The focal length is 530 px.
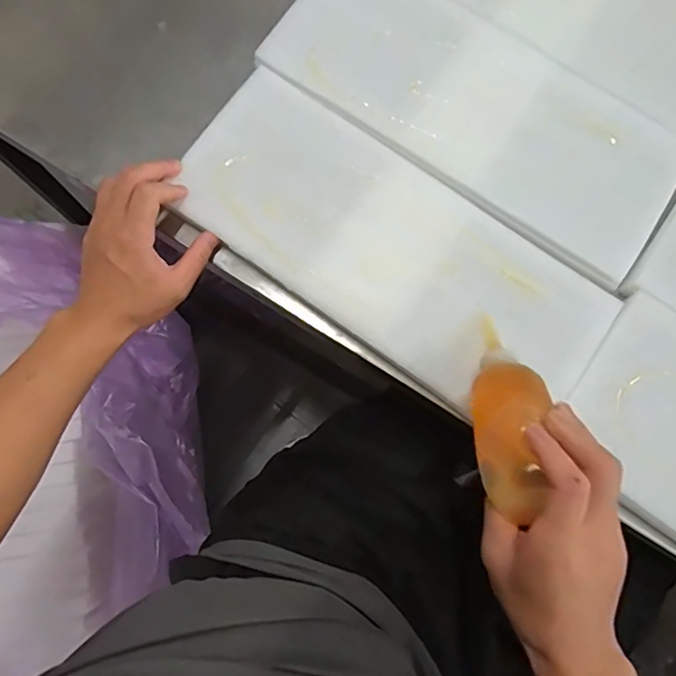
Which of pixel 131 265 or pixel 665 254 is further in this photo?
pixel 665 254

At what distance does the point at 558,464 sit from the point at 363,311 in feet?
0.71

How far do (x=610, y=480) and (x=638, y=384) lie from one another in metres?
0.16

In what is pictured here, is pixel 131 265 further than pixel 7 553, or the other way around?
pixel 7 553

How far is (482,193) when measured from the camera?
0.49m

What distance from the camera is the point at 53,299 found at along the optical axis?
515mm

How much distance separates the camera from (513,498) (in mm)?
343

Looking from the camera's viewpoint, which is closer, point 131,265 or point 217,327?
point 131,265

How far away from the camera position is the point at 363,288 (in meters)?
0.47

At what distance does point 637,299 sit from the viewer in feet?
1.52

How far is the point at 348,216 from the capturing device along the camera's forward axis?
477mm

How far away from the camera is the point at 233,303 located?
1.16m

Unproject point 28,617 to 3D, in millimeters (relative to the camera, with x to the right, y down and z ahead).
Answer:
(-380, 343, 656)

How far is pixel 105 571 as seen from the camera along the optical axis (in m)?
0.69

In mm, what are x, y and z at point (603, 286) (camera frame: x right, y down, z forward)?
(231, -45, 466)

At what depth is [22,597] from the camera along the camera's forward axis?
0.66m

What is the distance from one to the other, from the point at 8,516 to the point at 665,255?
57.8 cm

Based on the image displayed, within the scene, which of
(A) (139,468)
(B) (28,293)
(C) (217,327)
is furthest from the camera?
(C) (217,327)

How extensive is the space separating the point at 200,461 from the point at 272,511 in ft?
1.03

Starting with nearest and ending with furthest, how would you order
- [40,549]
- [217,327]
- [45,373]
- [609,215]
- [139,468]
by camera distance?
[45,373] < [609,215] < [139,468] < [40,549] < [217,327]

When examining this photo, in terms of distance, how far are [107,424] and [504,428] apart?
42.0cm

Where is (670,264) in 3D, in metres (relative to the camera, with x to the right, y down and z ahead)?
(0.292, -0.064, 0.469)

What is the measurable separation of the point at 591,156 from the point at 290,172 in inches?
10.29
